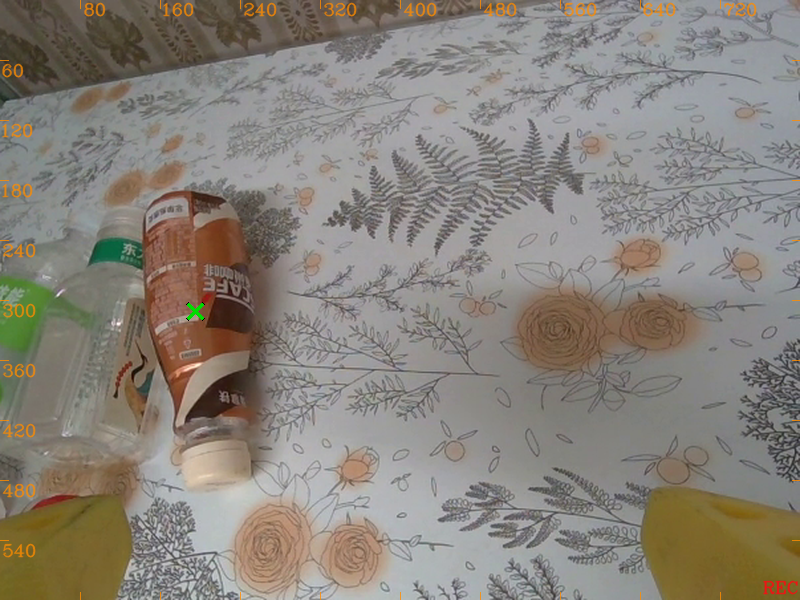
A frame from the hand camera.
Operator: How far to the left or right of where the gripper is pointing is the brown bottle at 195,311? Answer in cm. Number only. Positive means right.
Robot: -9
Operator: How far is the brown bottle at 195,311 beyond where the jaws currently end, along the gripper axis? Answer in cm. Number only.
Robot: 17
